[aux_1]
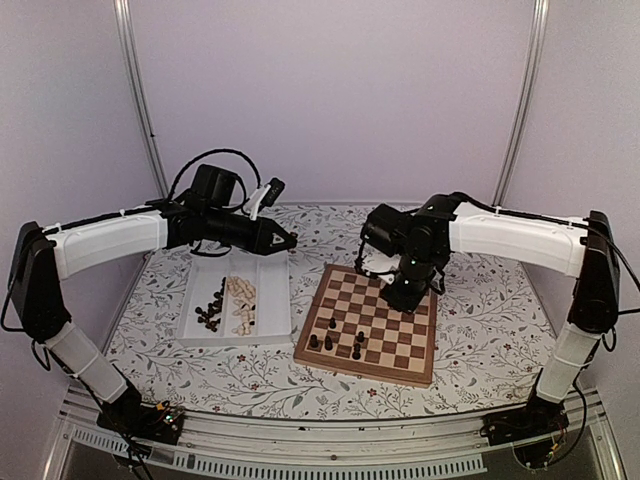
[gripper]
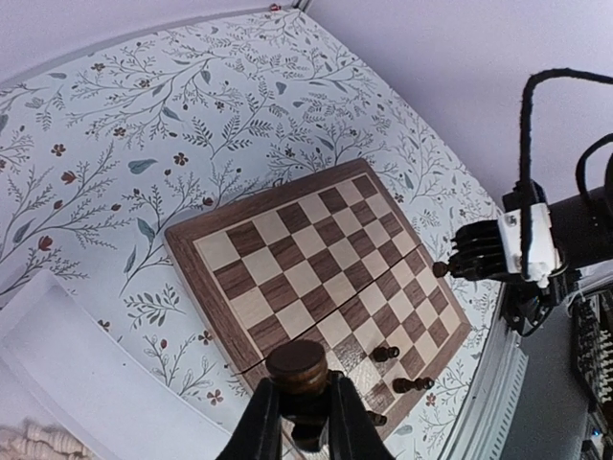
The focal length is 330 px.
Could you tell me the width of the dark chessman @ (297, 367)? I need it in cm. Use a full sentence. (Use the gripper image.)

The width across the dark chessman @ (297, 367) works out to 1.6 cm.

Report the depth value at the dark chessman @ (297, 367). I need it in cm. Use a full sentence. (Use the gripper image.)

The dark chessman @ (297, 367) lies at roughly 8.0 cm from the camera.

